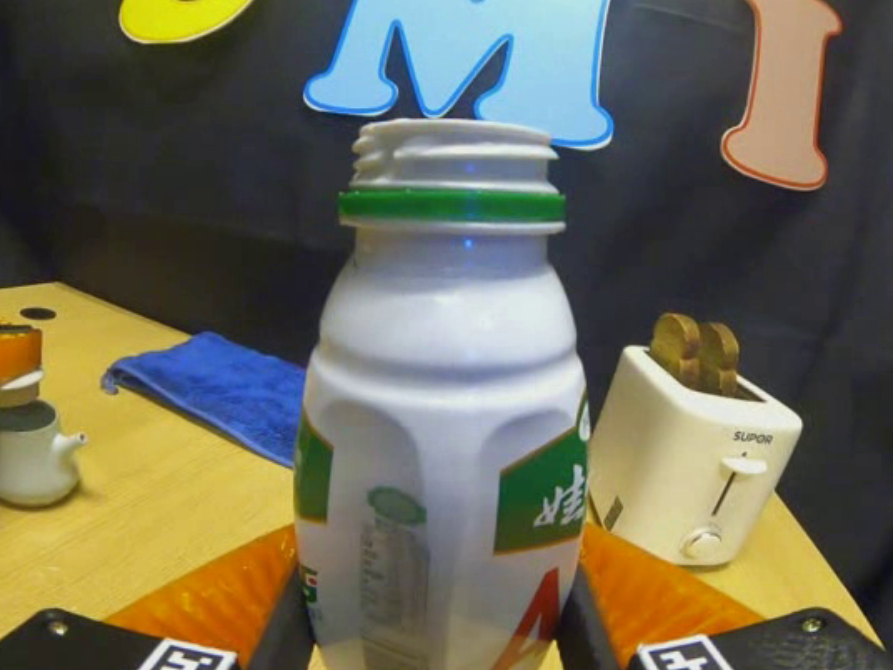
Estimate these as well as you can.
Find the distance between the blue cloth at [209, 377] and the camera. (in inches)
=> About 20.3 in.
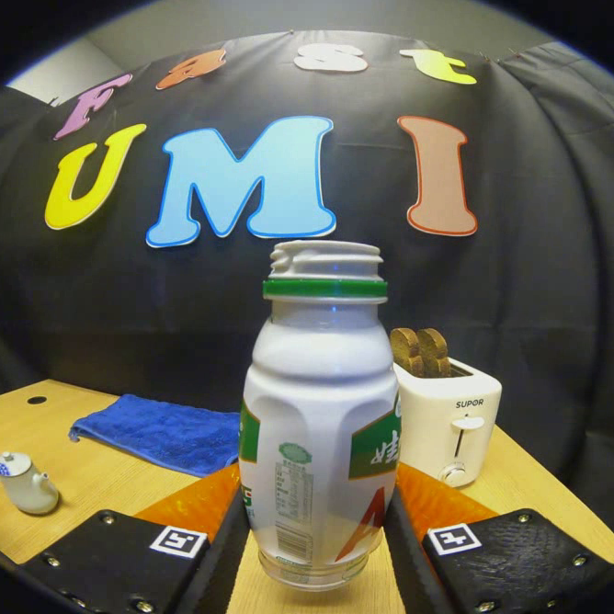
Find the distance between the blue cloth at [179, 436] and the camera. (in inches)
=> About 15.1 in.
